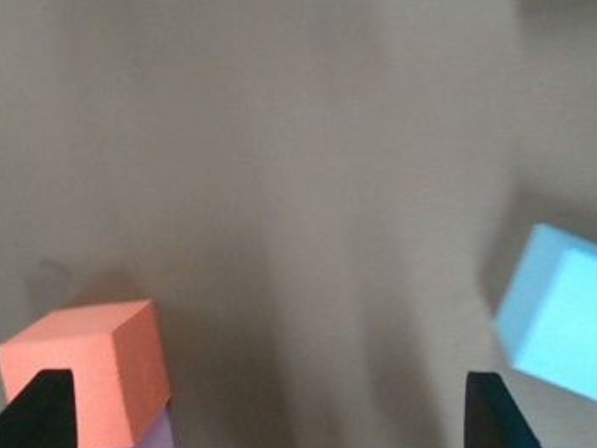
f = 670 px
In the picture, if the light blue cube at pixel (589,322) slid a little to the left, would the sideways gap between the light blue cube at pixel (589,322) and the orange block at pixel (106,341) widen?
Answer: No
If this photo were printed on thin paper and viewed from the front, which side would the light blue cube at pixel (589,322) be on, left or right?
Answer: Right
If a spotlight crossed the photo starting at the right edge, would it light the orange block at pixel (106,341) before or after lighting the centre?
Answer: After
